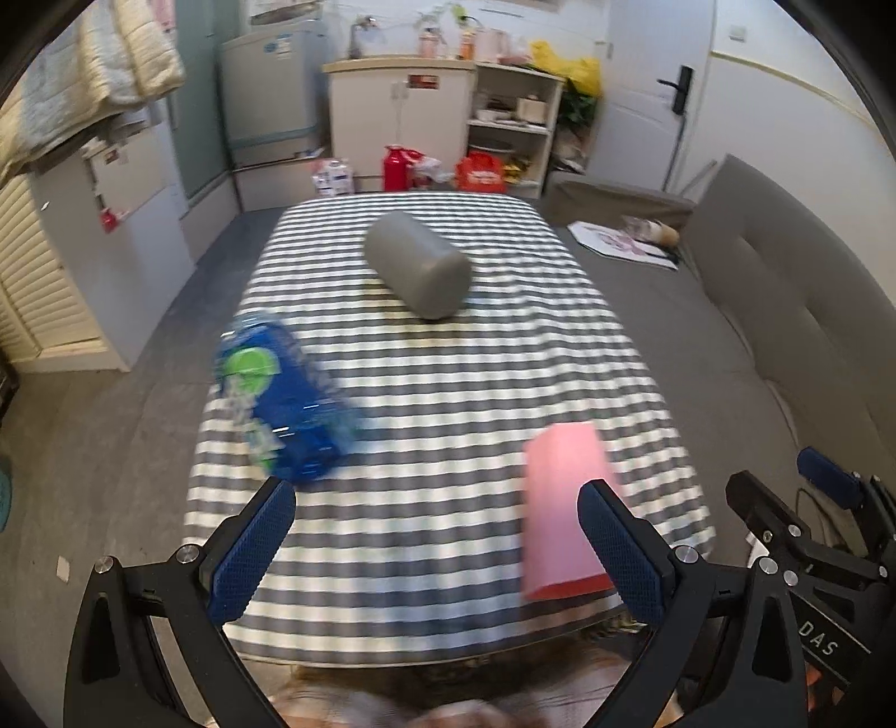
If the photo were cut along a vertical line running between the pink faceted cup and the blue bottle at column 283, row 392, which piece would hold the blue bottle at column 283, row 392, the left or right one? left
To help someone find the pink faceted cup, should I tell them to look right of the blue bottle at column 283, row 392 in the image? yes
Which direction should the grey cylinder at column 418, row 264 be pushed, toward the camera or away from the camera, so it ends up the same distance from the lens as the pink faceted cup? toward the camera
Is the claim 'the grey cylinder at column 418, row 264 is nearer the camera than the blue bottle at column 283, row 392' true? no
